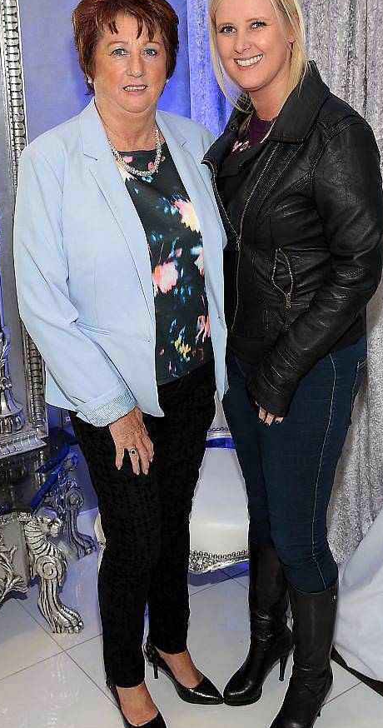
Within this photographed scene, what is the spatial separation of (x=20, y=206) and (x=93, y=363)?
0.33m

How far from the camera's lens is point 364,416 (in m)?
2.22

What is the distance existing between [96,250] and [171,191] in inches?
8.6

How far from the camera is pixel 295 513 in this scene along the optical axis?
1.65 metres

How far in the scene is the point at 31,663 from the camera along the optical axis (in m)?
2.16

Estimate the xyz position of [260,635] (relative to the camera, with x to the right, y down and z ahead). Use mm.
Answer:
(176, 695, 1963)

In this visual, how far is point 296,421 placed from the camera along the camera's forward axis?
1.58 meters

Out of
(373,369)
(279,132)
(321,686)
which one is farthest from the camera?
(373,369)

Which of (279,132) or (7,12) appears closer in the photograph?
(279,132)

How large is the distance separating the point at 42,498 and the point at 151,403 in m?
0.81

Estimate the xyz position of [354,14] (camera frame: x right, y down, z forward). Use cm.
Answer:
(42, -91, 198)

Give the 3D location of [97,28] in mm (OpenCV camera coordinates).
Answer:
(-174, -623, 1428)

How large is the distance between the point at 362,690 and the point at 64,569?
0.90 metres

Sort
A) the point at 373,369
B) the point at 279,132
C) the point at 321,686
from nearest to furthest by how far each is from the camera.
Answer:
the point at 279,132, the point at 321,686, the point at 373,369

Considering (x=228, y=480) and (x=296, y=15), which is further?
(x=228, y=480)

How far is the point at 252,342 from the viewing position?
5.39 ft

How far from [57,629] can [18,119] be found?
1.51 metres

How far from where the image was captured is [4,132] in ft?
7.42

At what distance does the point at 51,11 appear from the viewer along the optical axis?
7.73ft

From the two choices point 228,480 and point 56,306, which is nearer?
point 56,306

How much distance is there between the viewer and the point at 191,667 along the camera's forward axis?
1962mm

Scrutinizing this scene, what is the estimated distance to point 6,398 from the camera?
2436 mm

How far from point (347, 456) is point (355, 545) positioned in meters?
0.30
